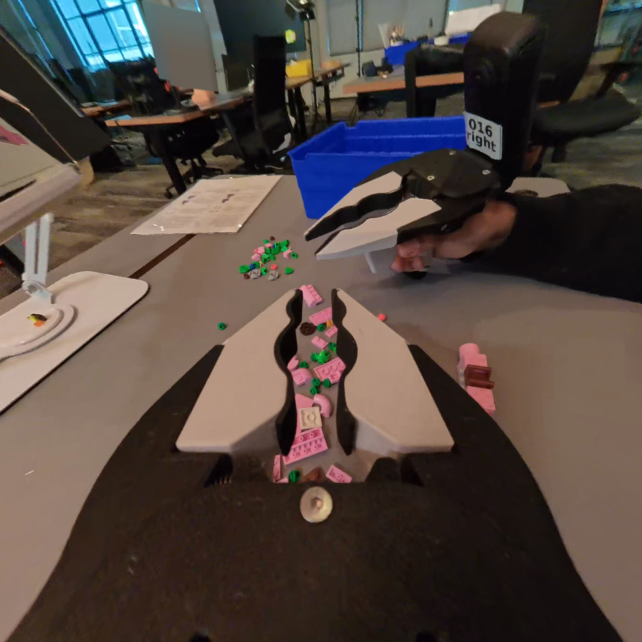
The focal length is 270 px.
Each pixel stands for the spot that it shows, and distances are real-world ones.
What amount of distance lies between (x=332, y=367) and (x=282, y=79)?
2469mm

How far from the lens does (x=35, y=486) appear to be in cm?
20.0

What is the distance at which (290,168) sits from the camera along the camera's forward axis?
3057mm

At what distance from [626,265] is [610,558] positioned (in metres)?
0.234

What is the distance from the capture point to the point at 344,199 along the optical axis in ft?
0.761

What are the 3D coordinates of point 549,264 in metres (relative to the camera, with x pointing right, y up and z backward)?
(0.222, 0.055, -0.262)

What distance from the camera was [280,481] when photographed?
177 mm

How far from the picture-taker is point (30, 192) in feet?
0.791

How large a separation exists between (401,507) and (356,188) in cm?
24.2

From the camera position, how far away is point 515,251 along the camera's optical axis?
0.867 ft

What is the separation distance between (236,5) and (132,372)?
22.954 ft

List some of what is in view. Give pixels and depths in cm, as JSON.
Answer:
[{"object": "blue bin", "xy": [375, 156], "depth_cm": 34.5}, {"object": "table", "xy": [121, 399], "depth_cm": 24.6}, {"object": "printed sheet", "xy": [212, 205], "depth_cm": 56.3}]

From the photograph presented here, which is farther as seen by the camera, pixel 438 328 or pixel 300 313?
pixel 438 328

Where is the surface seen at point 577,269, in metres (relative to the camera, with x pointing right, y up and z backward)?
(0.243, 0.049, -0.255)

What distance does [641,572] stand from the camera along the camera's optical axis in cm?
13.8

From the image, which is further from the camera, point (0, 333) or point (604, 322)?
point (0, 333)

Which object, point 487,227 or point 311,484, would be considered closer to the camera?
point 311,484

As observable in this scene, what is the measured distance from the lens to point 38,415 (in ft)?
0.798
